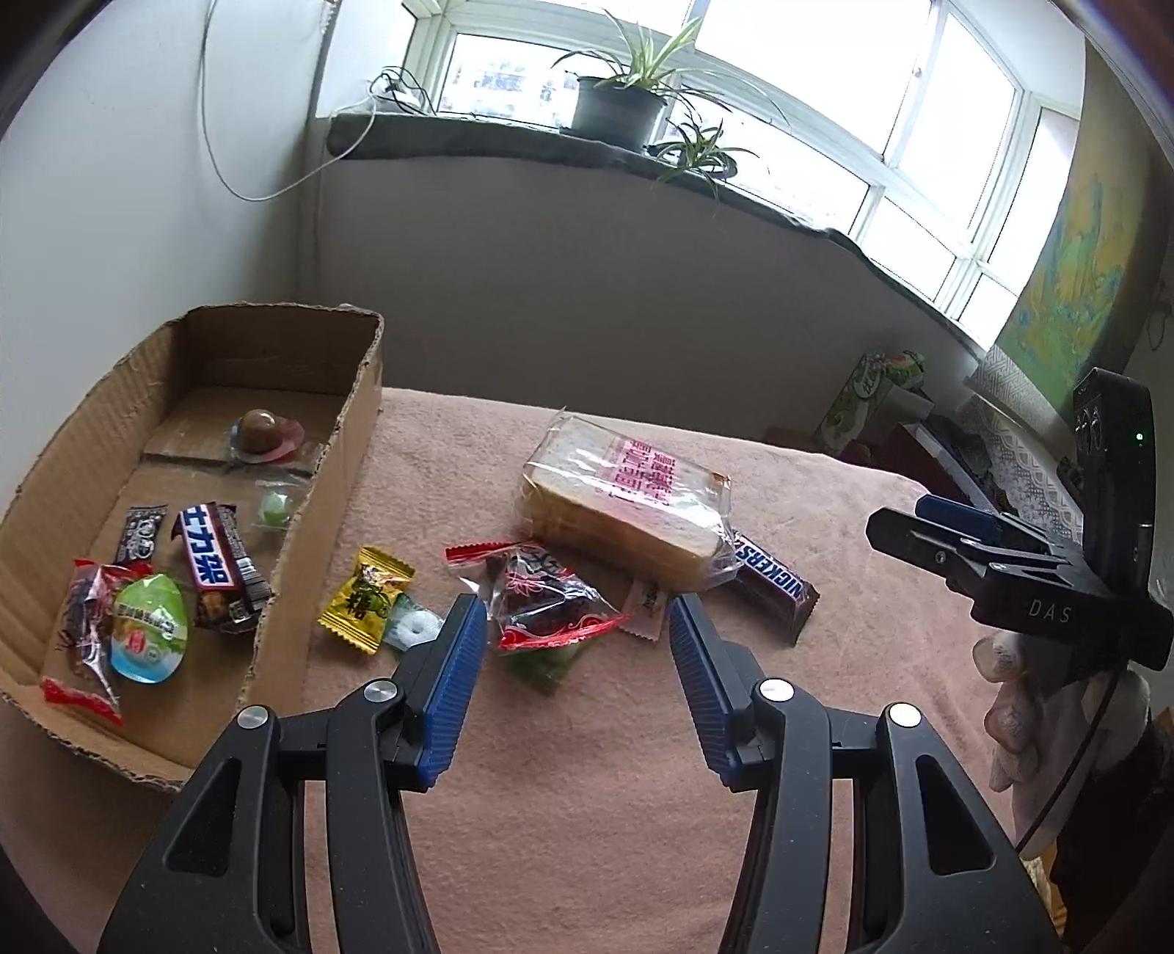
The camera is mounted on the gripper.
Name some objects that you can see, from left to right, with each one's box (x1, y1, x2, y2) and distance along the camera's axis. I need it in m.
- brown round candy: [237, 409, 282, 454], 0.205 m
- green round candy: [259, 491, 294, 528], 0.183 m
- yellow candy packet: [318, 547, 415, 655], 0.173 m
- red clear snack packet: [445, 541, 626, 652], 0.172 m
- packaged bread loaf: [519, 414, 737, 592], 0.221 m
- snickers bar: [730, 533, 820, 645], 0.231 m

